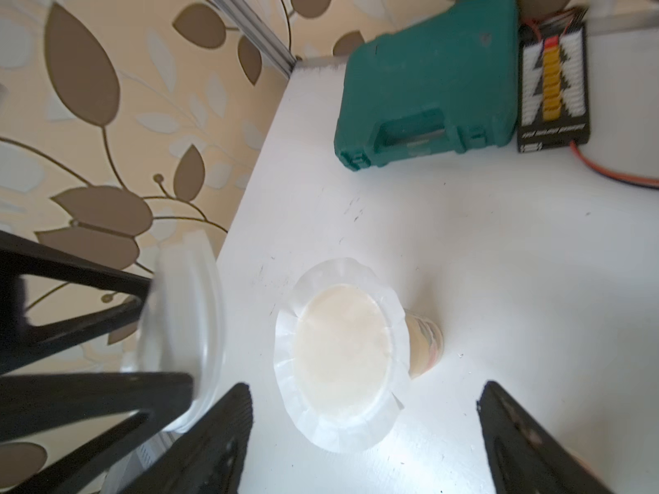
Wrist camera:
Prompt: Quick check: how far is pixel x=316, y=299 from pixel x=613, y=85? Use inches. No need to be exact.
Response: 15in

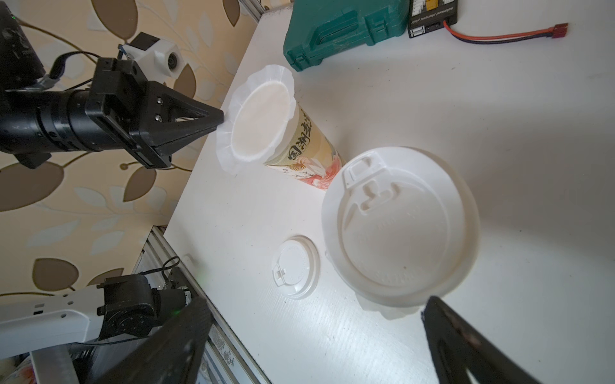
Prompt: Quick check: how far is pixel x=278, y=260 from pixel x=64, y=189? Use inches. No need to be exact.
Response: 23in

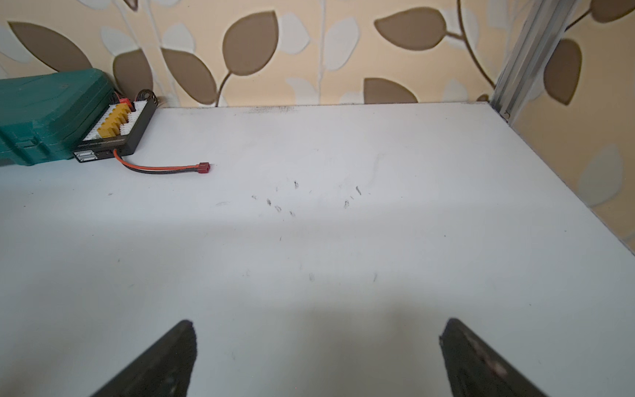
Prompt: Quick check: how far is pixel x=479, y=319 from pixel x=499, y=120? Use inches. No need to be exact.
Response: 13in

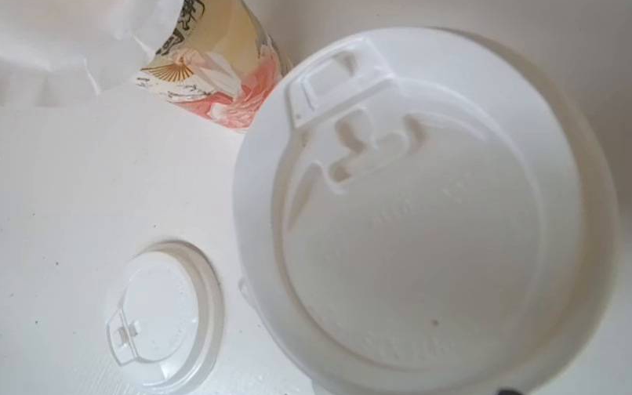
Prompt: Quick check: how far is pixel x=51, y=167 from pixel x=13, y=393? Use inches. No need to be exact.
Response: 7in

